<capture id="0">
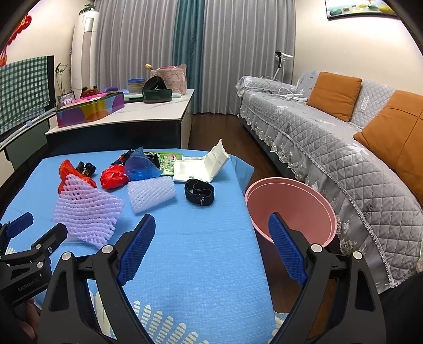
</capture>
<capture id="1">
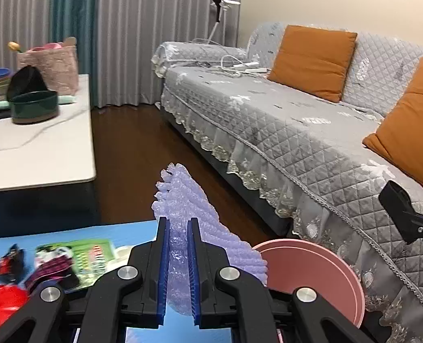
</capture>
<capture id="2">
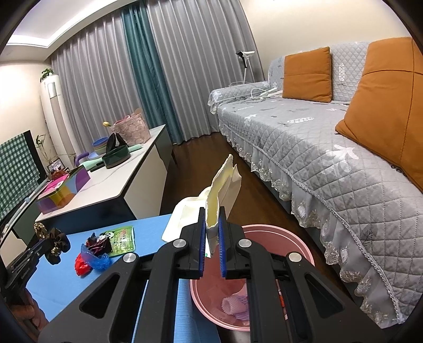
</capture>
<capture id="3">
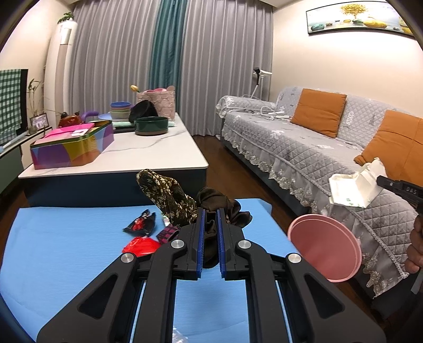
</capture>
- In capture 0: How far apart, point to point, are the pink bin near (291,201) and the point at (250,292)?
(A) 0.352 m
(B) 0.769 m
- (A) 0.352 m
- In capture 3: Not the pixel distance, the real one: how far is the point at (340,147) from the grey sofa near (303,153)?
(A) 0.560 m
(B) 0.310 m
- (B) 0.310 m
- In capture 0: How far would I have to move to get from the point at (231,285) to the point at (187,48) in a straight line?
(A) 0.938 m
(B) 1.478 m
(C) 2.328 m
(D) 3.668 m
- (C) 2.328 m
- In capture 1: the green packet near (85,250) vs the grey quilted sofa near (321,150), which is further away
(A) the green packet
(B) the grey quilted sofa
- (B) the grey quilted sofa
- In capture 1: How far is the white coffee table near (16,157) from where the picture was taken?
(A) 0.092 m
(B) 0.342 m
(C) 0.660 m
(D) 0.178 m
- (B) 0.342 m
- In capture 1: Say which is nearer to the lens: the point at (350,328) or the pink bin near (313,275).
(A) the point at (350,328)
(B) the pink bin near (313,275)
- (A) the point at (350,328)
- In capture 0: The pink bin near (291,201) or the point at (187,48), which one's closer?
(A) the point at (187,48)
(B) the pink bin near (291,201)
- (B) the pink bin near (291,201)
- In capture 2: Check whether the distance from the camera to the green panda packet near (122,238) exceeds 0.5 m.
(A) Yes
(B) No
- (B) No
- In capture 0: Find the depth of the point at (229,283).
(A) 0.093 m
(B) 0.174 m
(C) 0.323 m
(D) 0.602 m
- (B) 0.174 m
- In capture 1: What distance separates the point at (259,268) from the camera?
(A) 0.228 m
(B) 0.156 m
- (B) 0.156 m
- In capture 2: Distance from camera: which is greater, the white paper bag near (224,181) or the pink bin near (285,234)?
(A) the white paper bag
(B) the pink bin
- (B) the pink bin
